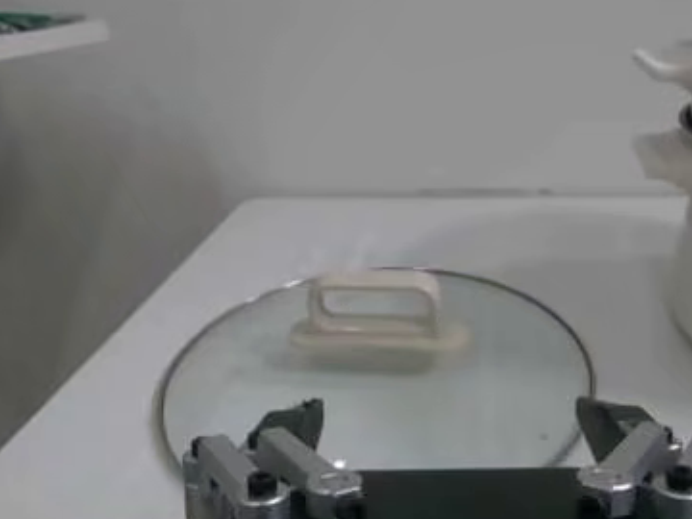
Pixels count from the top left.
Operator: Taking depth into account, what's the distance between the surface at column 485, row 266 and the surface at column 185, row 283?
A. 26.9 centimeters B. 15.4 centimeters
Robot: A
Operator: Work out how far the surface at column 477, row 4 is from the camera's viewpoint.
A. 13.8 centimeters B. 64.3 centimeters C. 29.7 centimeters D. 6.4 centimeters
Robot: B
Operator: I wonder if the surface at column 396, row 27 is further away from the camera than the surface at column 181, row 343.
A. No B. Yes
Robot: B
